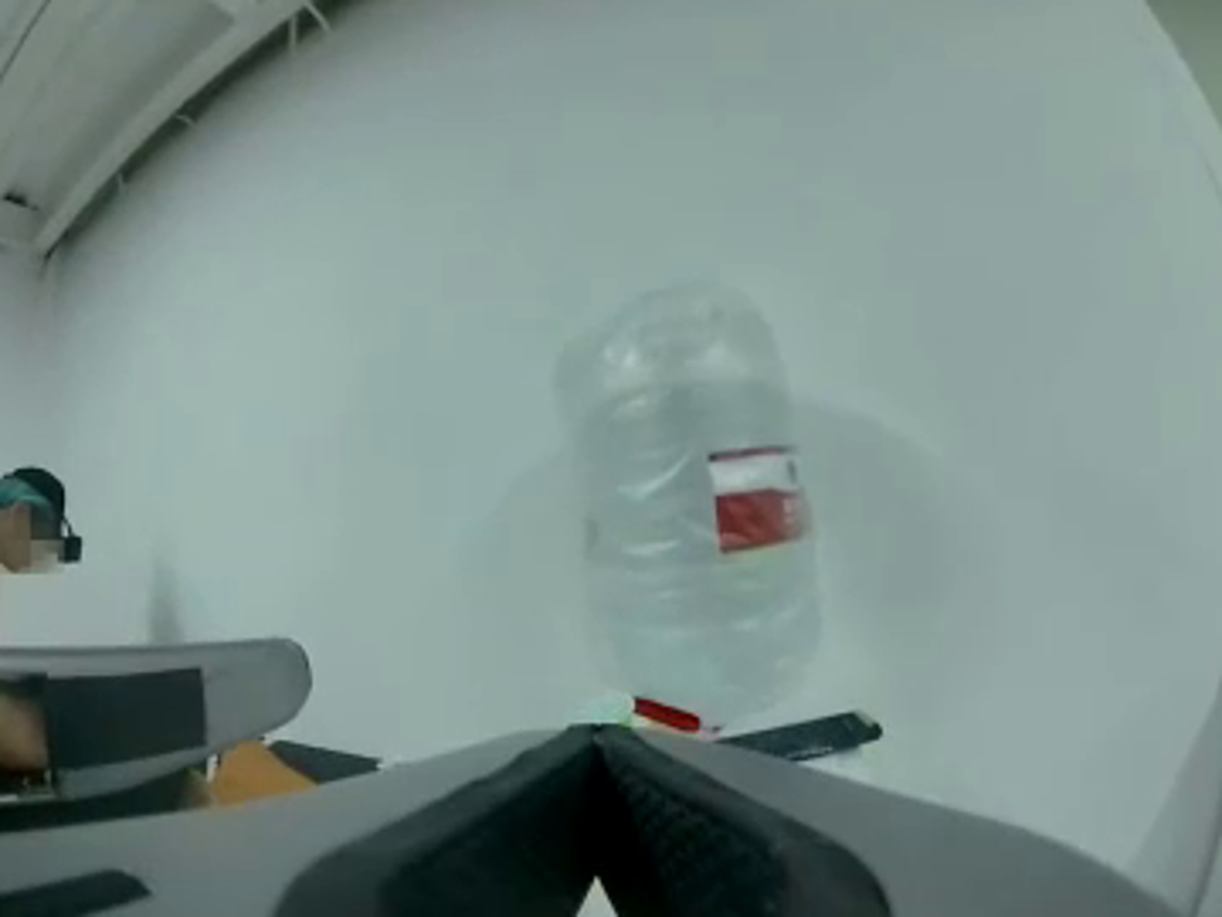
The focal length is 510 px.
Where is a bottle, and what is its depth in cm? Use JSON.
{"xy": [694, 504], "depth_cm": 49.0}
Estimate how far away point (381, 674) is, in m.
0.956
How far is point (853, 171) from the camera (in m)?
0.719
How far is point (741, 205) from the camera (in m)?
0.775
